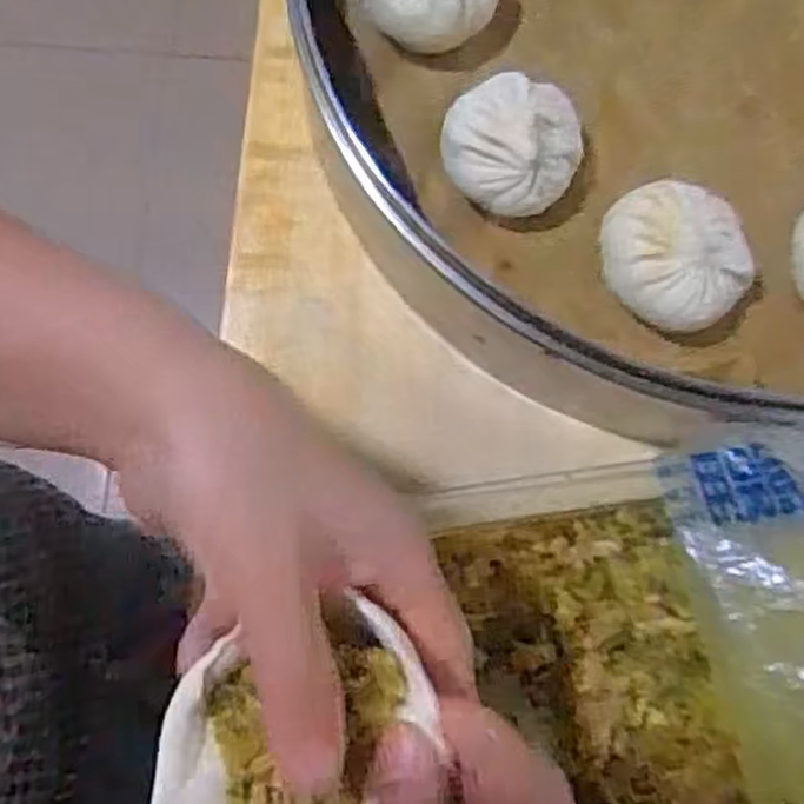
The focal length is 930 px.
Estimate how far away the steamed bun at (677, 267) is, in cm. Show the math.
Opposite edges: (600, 257), (754, 258)
Actual span ≈ 6.5 cm
Apparent span = √((754 − 600)² + (258 − 257)²) = 154 px
Depth = focal length × actual span / apparent span = 930 × 6.5 / 154 = 39.3 cm
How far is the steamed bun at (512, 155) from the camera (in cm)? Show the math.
Opposite edges: (512, 70), (512, 221)
Actual span ≈ 6.5 cm
Apparent span = 221 − 70 = 151 px
Depth = focal length × actual span / apparent span = 930 × 6.5 / 151 = 40.0 cm
